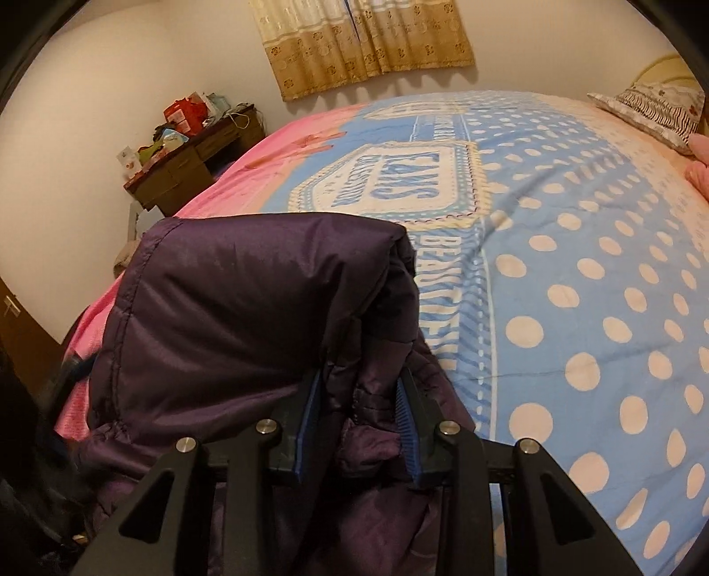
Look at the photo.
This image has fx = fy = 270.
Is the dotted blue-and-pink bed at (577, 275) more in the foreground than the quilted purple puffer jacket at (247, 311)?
No.
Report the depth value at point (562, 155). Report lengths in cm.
31.4 cm or so.
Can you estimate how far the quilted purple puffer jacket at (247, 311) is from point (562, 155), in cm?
The distance is about 51.6 cm.
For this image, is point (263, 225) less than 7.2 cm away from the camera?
No.
